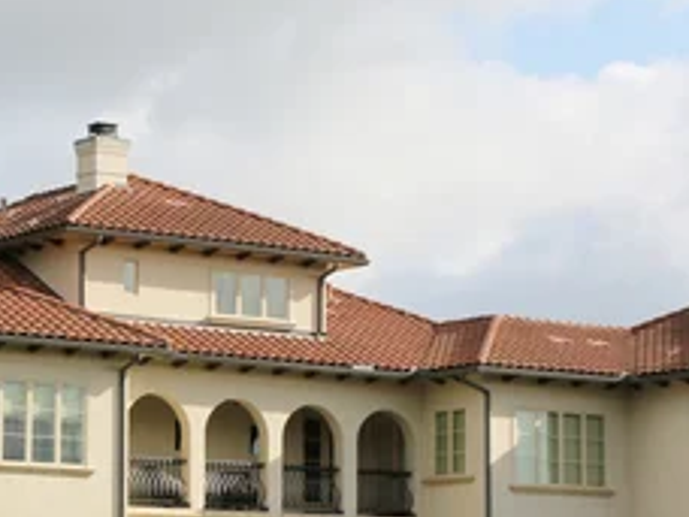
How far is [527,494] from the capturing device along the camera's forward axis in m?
48.7

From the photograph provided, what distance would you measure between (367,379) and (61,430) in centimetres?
838

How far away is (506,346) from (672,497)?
4.82m

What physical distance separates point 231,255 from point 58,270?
3.77 meters

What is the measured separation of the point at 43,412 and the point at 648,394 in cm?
1456

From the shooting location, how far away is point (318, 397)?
48.2 meters

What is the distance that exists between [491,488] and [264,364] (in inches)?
220

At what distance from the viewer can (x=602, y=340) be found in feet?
170

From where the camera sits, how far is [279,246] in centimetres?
4787

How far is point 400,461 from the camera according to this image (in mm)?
50383

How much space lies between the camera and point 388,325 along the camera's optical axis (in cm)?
5146

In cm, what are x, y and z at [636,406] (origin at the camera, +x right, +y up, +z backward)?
(632, -322, -5075)

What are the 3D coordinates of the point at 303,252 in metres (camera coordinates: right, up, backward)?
(-0.85, 0.12, -48.24)

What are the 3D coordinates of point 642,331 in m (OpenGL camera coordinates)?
(6.68, -1.64, -52.65)

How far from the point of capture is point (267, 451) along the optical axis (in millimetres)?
47187

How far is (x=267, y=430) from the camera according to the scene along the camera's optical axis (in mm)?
47142

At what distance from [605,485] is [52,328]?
45.5 ft

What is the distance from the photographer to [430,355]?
49.8m
